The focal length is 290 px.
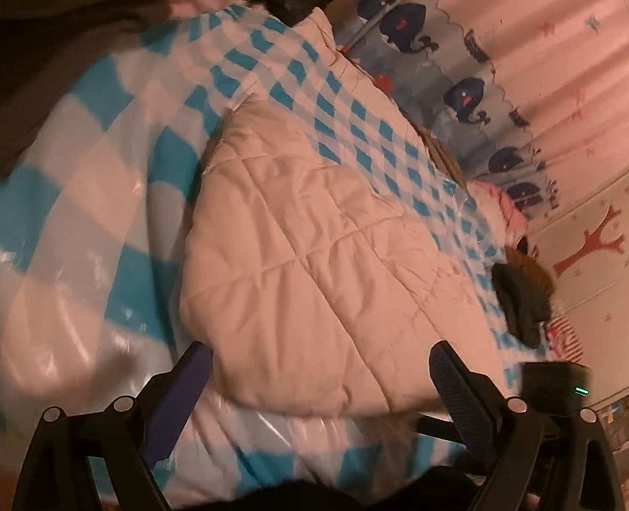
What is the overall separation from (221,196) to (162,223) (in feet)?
0.16

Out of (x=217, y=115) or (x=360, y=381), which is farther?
(x=217, y=115)

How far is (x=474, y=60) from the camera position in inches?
33.23

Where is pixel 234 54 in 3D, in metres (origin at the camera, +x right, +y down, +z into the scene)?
(-0.135, -0.340, 0.391)

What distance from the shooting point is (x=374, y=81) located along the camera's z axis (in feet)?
3.31

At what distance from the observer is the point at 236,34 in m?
0.41

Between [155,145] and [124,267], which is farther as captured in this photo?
[155,145]

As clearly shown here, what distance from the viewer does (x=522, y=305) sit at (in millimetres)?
827

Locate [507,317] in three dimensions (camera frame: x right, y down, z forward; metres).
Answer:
(0.647, 0.201, 0.803)

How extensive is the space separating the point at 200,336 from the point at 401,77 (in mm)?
1193

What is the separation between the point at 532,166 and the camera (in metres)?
1.19

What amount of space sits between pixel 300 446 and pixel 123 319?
145mm

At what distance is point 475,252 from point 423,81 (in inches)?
28.17

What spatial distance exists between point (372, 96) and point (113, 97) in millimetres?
785

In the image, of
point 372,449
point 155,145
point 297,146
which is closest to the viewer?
point 155,145

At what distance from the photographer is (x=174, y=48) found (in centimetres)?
22.7

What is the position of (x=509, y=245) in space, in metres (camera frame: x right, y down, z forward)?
(1.099, -0.067, 1.376)

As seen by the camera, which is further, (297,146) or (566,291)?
(566,291)

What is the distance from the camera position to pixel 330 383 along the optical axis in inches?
7.16

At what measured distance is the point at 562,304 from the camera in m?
1.32

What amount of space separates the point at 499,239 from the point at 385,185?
40.64 inches

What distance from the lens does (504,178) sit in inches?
52.50

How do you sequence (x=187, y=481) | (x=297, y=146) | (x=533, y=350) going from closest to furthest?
1. (x=187, y=481)
2. (x=297, y=146)
3. (x=533, y=350)
